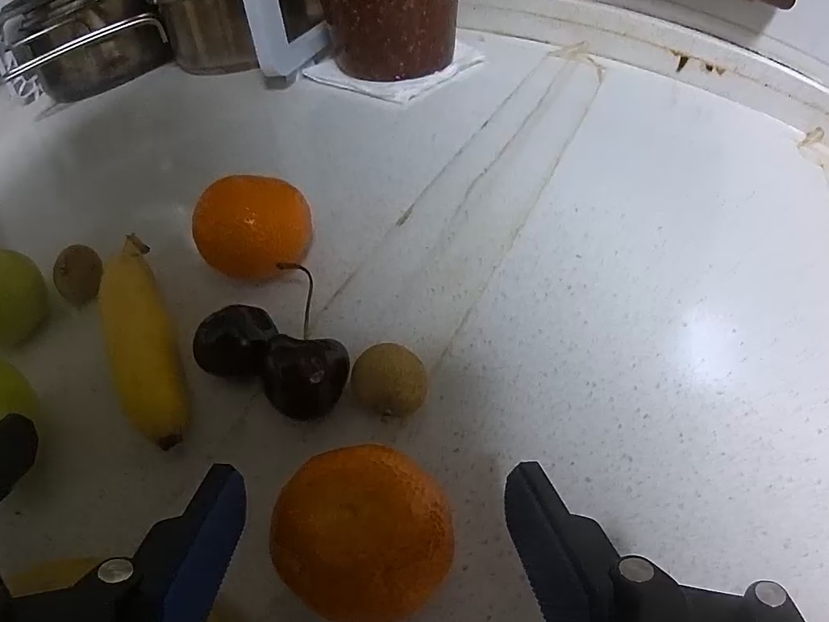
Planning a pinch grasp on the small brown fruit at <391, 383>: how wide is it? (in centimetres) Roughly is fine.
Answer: Somewhere near 2 cm.
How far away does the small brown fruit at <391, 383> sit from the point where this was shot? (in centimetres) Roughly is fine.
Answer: Looks like 15 cm.
